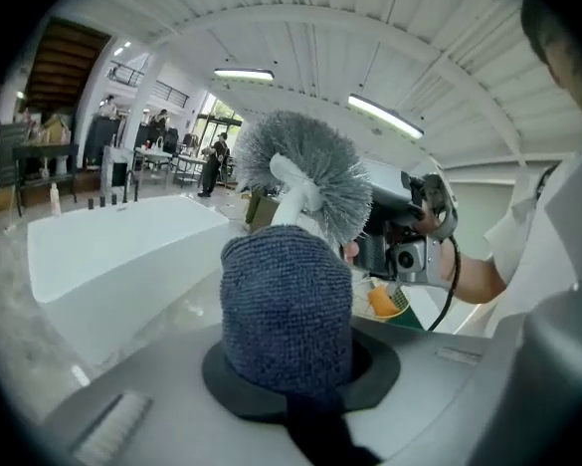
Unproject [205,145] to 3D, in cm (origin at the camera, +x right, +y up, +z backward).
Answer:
(-318.9, 320.7, -474.1)

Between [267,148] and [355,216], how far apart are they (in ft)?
0.290

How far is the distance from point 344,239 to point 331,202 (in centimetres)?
3.1

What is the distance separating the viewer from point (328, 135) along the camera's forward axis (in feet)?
0.323

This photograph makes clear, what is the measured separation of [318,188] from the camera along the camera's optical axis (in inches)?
4.09

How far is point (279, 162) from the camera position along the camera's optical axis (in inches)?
4.29

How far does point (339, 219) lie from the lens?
108 mm

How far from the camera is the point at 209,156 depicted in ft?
9.967

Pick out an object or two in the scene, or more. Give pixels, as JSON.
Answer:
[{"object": "cloth", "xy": [286, 308]}]

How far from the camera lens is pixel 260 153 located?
0.383ft

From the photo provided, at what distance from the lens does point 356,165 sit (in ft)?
0.335

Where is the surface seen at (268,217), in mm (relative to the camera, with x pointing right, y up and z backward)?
(-308, 208, -2007)

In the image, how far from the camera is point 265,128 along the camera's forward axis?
0.357ft

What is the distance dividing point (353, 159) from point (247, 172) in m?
0.091
